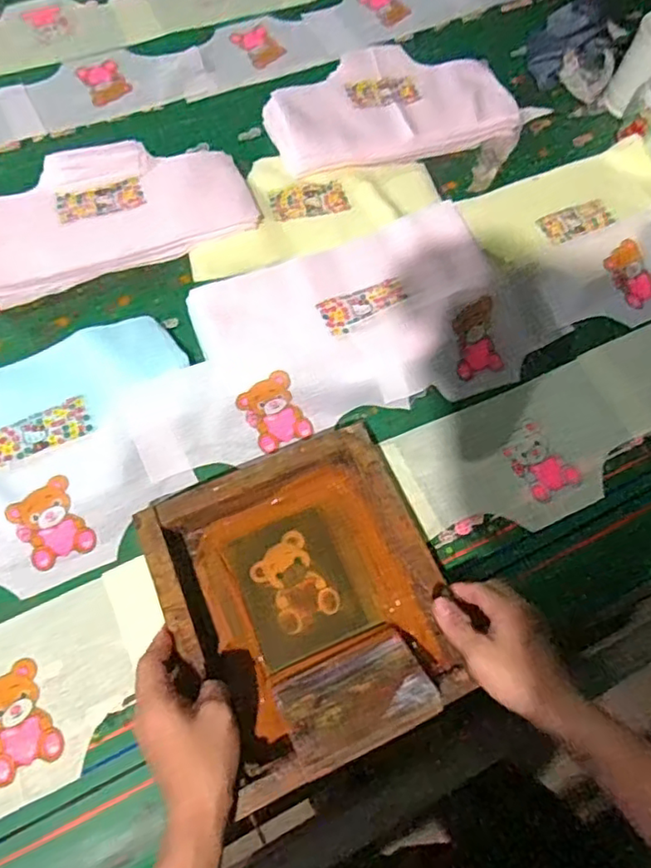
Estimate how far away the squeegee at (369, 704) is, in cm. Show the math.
Opposite edges: (289, 737), (425, 670)
True size ≈ 12.6 cm
Apparent size = √((425 − 289)² + (737 − 670)²) = 152 px
Focal length ≈ 600 px
Distance from the camera = focal length × true size / apparent size = 600 × 12.6 / 152 = 49.7 cm
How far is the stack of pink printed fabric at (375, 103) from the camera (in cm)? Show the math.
Opposite edges: (262, 121), (506, 88)
True size ≈ 34.1 cm
Apparent size = √((506 − 262)² + (121 − 88)²) = 246 px
Distance from the camera = focal length × true size / apparent size = 600 × 34.1 / 246 = 83.2 cm
